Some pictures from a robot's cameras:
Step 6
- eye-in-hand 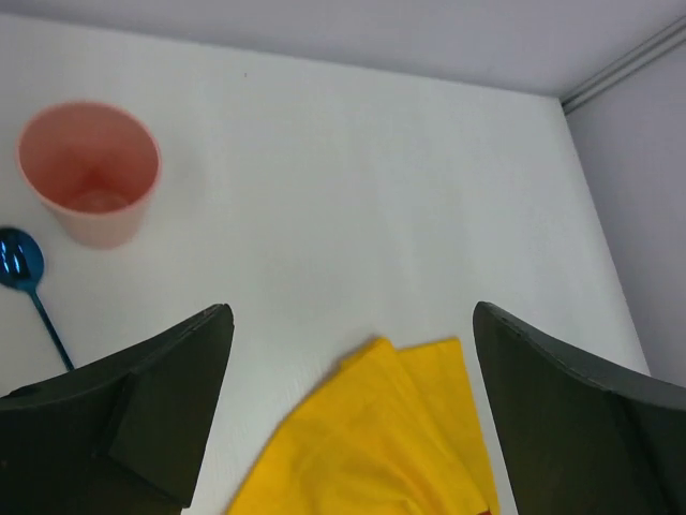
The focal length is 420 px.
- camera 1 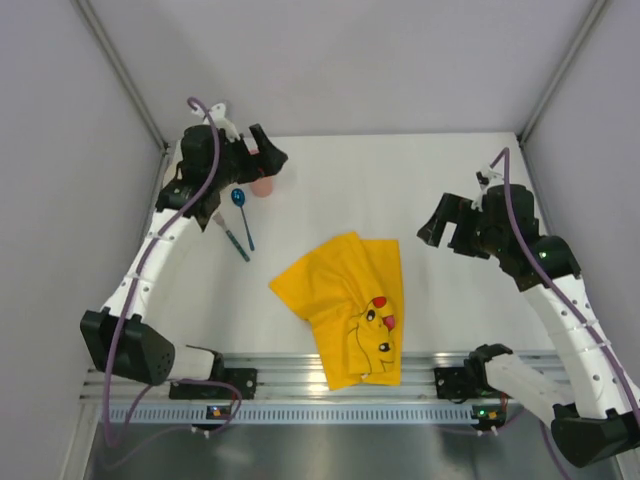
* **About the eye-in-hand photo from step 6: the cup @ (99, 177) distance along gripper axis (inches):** 8.0
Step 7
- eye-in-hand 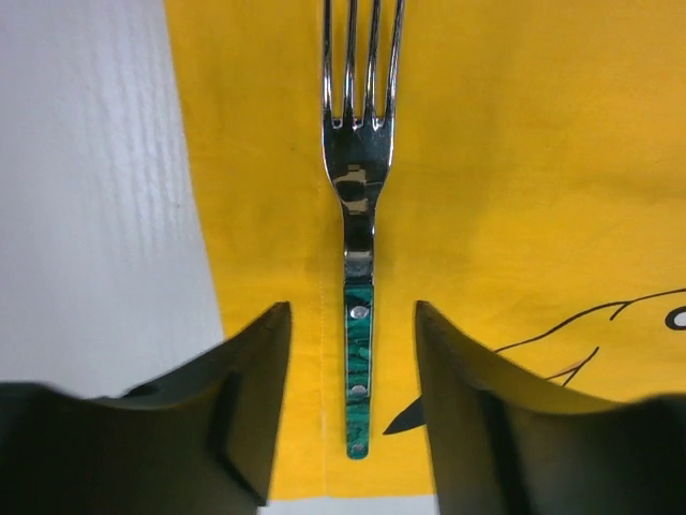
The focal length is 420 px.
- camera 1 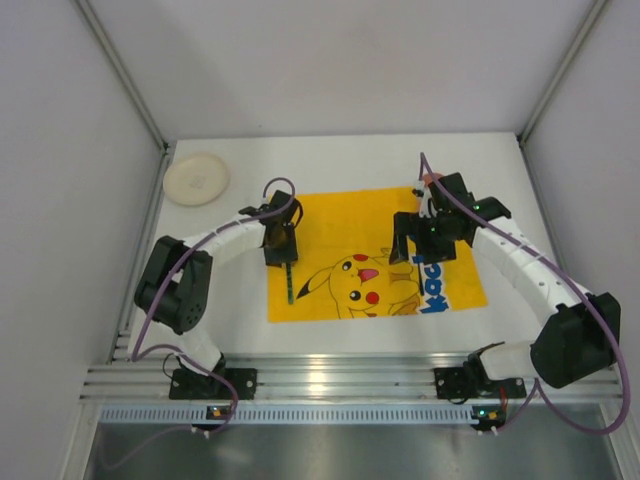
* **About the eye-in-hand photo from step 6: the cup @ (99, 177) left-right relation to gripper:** left
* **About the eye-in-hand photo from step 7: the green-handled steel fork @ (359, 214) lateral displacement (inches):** right by 0.1
